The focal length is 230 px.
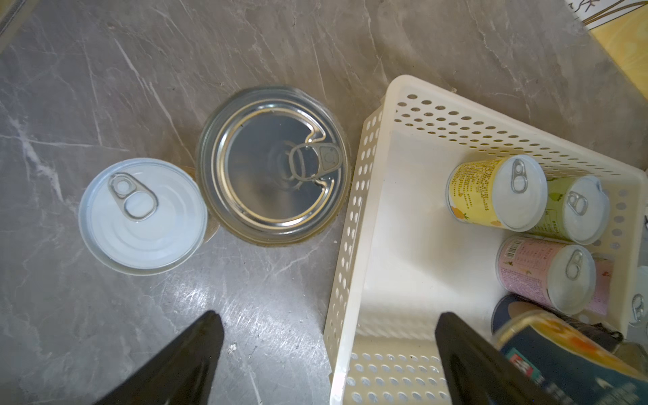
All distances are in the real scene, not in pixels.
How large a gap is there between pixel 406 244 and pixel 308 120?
0.203m

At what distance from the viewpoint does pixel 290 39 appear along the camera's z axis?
9.30 inches

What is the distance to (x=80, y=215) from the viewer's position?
14.5 cm

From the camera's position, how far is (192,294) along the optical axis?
21.9 centimetres

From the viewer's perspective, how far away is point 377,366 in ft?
0.769

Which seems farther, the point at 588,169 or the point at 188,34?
the point at 588,169

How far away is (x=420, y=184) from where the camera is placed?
277mm

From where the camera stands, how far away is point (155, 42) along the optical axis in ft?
0.677

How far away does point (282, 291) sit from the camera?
240mm

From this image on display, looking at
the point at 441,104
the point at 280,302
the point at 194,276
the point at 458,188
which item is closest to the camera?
the point at 441,104

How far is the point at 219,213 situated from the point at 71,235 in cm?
17.9

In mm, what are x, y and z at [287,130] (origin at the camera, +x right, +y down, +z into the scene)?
(-22, -36, 130)

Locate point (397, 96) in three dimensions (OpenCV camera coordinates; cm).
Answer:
(5.7, -7.4, 17.9)

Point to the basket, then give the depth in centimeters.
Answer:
(402,217), 27.2 centimeters

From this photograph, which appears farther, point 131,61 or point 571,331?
point 571,331

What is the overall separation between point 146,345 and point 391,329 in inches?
10.01

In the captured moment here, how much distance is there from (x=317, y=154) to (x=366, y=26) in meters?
0.206

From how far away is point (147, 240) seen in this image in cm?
15.7
